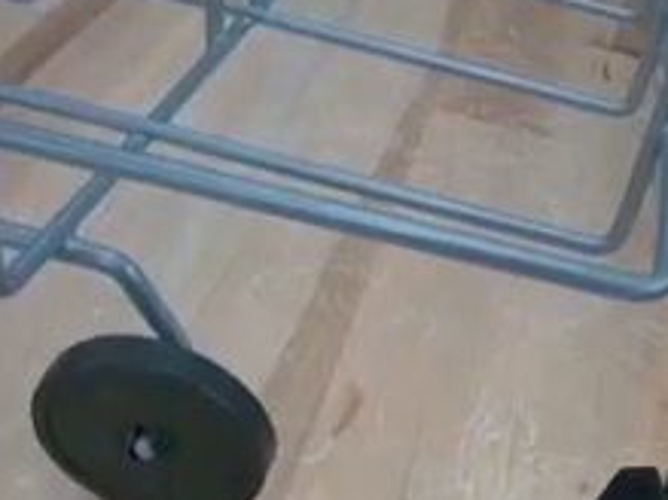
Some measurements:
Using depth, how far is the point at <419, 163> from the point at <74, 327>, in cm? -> 11.0 cm
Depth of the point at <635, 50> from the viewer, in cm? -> 36.4 cm
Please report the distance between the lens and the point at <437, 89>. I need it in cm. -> 32.5 cm
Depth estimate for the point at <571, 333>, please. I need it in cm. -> 24.5 cm
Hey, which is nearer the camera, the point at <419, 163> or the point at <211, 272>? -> the point at <211, 272>
